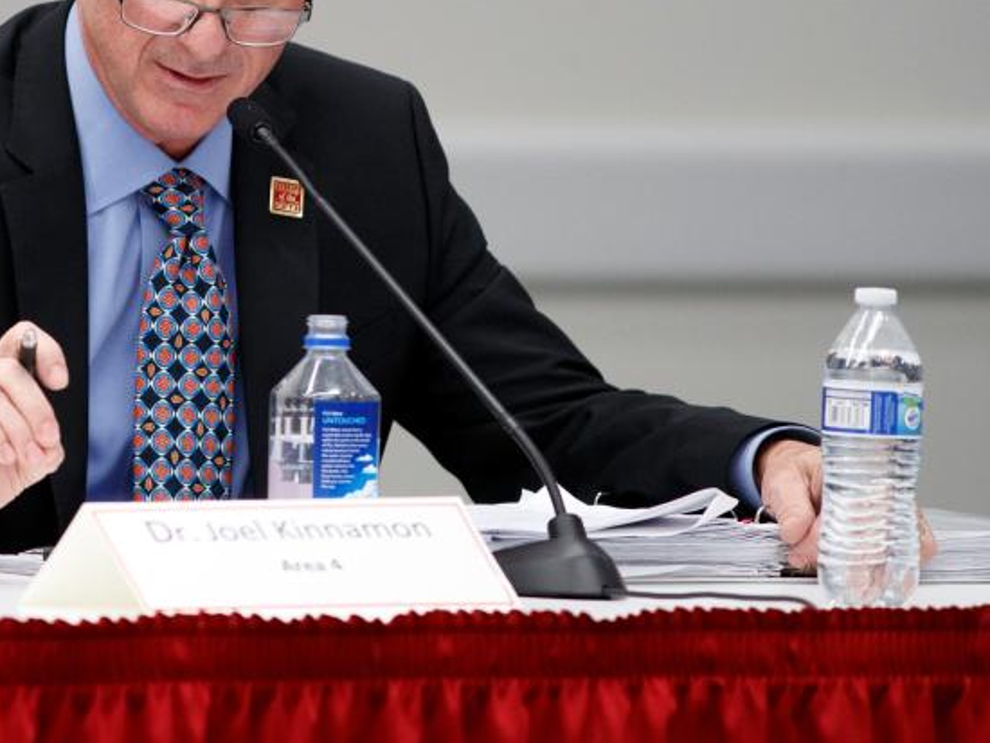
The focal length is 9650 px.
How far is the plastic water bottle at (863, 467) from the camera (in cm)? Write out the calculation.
Edge pixels: (873, 287), (869, 607)
Actual size parallel to the image plane ≈ 22.2 cm
Apparent size = √((873 − 869)² + (607 − 287)²) = 320 px
Distance = focal length × actual size ÷ apparent size = 9650 × 22.2 ÷ 320 = 669.5 cm
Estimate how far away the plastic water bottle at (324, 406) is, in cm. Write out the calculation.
Edge pixels: (324, 314), (324, 499)
Actual size parallel to the image plane ≈ 13.3 cm
Apparent size = 499 − 314 = 185 px
Distance = focal length × actual size ÷ apparent size = 9650 × 13.3 ÷ 185 = 693.8 cm
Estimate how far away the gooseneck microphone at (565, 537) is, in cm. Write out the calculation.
Edge pixels: (247, 103), (581, 601)
Actual size parallel to the image plane ≈ 41.2 cm
Apparent size = √((581 − 247)² + (601 − 103)²) = 600 px
Distance = focal length × actual size ÷ apparent size = 9650 × 41.2 ÷ 600 = 662.6 cm
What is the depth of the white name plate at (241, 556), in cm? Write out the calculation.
Edge pixels: (31, 581), (503, 571)
Actual size parallel to the image plane ≈ 32.0 cm
Apparent size = √((503 − 31)² + (581 − 571)²) = 472 px
Distance = focal length × actual size ÷ apparent size = 9650 × 32.0 ÷ 472 = 654.2 cm
